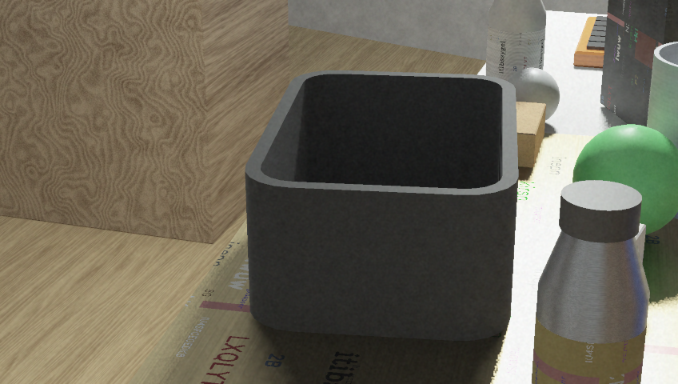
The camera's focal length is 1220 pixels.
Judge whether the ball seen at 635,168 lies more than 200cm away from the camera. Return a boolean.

False

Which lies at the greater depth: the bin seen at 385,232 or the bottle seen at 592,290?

bin

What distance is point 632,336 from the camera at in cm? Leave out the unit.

46.2

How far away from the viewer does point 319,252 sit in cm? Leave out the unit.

60.6

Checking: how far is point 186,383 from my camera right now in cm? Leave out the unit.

57.9

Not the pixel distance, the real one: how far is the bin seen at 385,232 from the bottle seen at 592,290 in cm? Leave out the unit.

16.1

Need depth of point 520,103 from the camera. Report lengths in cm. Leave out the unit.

88.9

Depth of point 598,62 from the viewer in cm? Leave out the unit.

106.2

